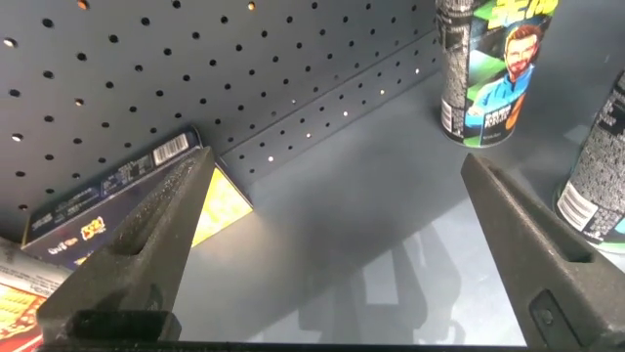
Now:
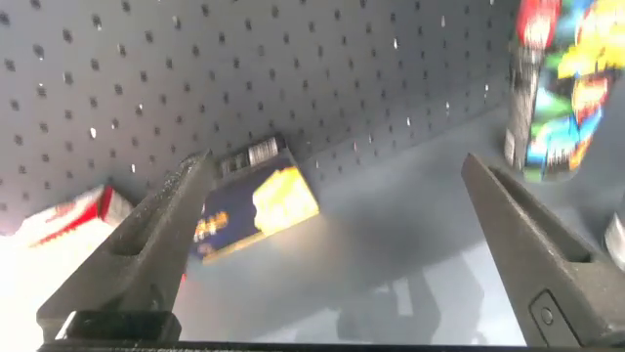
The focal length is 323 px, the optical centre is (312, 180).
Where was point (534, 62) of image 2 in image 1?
[464, 17]
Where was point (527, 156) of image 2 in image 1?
[465, 122]
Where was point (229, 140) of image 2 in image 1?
[128, 139]
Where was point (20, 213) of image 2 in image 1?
out of view
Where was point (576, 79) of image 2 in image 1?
[507, 35]
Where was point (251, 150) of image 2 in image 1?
[157, 151]
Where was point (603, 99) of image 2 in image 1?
[533, 51]
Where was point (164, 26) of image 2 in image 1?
out of view
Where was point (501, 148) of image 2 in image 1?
[438, 116]
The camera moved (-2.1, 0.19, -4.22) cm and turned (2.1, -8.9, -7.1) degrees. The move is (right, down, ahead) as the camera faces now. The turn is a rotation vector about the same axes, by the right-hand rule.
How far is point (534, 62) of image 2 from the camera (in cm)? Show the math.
Match in image 1: (464, 17)
Lens distortion: small
Without the rotation = (464, 17) rotated by (-2.1, 8.9, 7.1) degrees = (548, 41)
Parallax in y = 41 − 62 = -21 px
Pixels from centre = 41 − 180 = -139 px
Depth = (focal length × move down − pixels from centre × move ahead) ÷ parallax = (323 × 0.19 − (-139) × (-4.22)) ÷ (-21) = (61.37 − 586.58) ÷ (-21) = -525.21 ÷ (-21) = 25.0 cm
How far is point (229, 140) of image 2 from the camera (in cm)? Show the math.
Match in image 1: (128, 139)
Lens distortion: small
Without the rotation = (128, 139) rotated by (-2.1, 8.9, 7.1) degrees = (195, 136)
Parallax in x = 195 − 229 = -34 px
Pixels from centre = 195 − 312 = -117 px
Depth = (focal length × move right − pixels from centre × move ahead) ÷ parallax = (323 × (-2.1) − (-117) × (-4.22)) ÷ (-34) = (-678.3 − 493.74) ÷ (-34) = -1172.04 ÷ (-34) = 34.5 cm
